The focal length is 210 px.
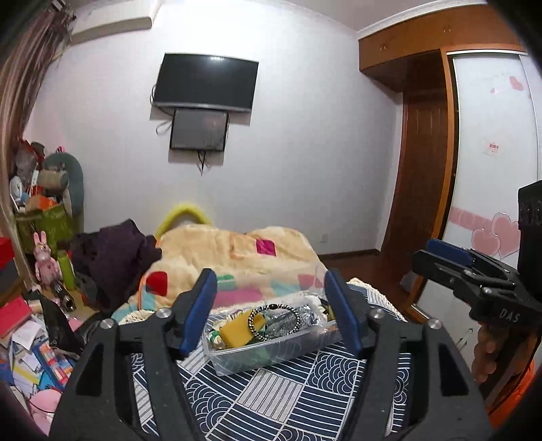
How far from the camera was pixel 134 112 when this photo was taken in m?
1.13

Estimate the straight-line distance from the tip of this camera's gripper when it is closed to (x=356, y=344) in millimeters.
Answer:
71

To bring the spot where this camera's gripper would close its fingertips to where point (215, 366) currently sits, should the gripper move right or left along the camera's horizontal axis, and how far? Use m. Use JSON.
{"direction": "left", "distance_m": 0.076}

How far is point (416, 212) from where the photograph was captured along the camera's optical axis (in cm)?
181.9

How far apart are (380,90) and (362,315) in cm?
255.1

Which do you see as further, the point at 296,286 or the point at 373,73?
the point at 373,73

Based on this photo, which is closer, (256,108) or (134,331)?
(134,331)

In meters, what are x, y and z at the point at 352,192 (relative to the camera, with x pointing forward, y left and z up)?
(1.998, -0.823, 0.280)

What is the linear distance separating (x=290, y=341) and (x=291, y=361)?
62 mm

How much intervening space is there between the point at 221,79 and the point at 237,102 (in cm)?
22.0

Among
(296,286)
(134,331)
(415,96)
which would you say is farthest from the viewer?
(415,96)

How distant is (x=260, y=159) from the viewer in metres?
1.58

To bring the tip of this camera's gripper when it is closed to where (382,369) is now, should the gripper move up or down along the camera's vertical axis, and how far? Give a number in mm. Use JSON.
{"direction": "down", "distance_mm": 19}

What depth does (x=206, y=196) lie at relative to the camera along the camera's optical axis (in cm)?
152.3

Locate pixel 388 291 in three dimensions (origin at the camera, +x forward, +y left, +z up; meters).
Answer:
(1.619, -1.083, -0.666)

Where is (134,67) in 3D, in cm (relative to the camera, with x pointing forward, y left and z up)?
(99.6, 103.3, 115.1)

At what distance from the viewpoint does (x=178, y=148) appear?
128.4cm

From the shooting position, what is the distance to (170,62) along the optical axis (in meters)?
1.04

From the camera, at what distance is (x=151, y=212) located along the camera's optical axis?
140.0cm

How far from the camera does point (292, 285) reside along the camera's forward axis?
428 millimetres

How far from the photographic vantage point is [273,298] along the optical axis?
0.42 m

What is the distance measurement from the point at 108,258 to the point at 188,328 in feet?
2.27

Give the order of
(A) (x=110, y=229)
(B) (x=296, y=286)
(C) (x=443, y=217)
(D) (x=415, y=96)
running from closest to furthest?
(B) (x=296, y=286)
(A) (x=110, y=229)
(C) (x=443, y=217)
(D) (x=415, y=96)

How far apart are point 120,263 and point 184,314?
64.7cm

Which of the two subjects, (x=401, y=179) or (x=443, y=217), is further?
(x=401, y=179)

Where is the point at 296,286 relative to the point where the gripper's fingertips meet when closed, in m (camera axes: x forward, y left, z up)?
(0.302, -0.054, -0.109)

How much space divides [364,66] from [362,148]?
904mm
